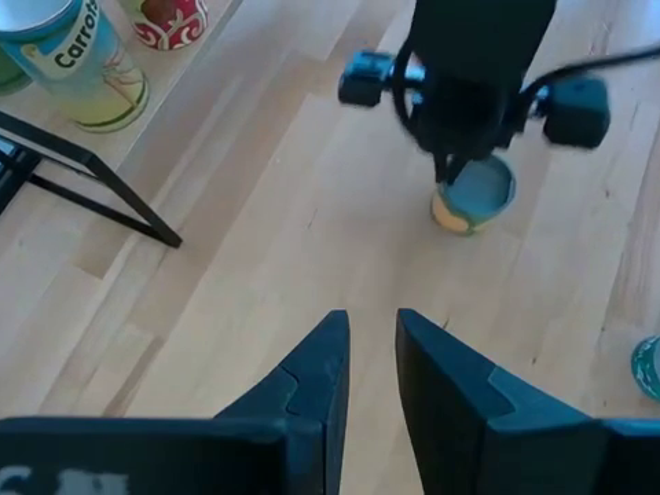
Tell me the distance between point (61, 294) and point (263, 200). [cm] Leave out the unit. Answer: 22.8
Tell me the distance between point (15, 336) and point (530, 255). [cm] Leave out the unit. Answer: 52.2
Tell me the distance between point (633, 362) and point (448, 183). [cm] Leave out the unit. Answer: 24.2
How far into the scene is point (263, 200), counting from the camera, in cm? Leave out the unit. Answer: 47.9
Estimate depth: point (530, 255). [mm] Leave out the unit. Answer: 451
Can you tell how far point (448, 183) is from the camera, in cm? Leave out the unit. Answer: 39.0
